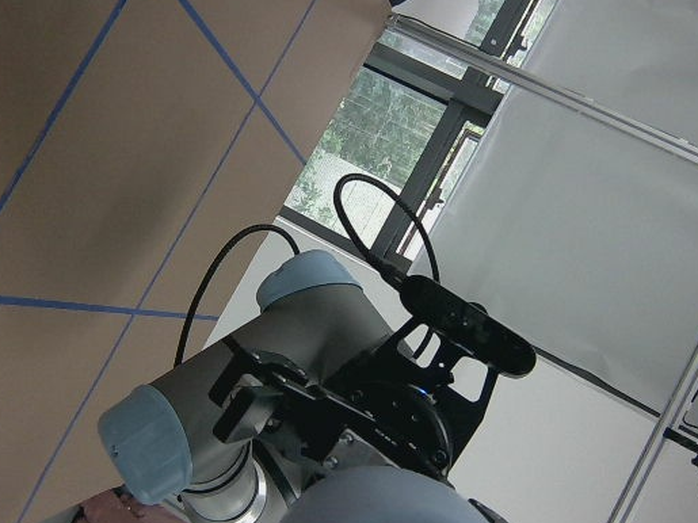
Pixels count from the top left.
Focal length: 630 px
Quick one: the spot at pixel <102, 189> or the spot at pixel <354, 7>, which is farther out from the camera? The spot at pixel <354, 7>.
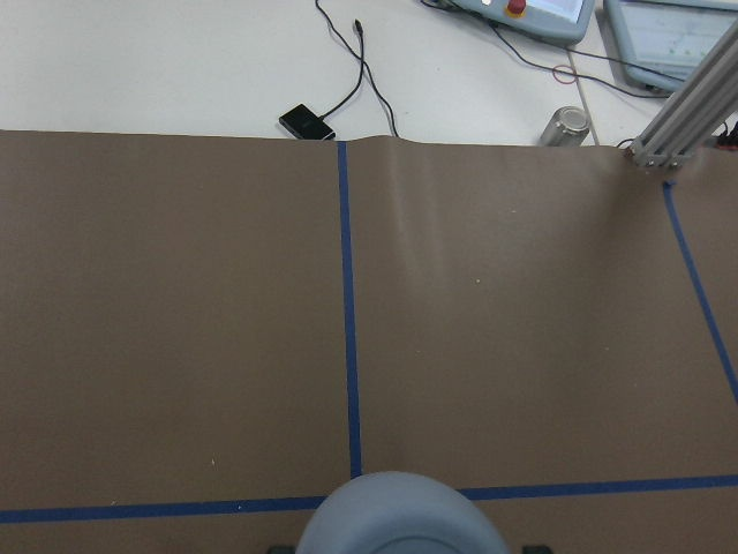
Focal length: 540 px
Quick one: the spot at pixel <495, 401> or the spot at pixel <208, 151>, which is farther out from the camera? The spot at pixel <208, 151>.
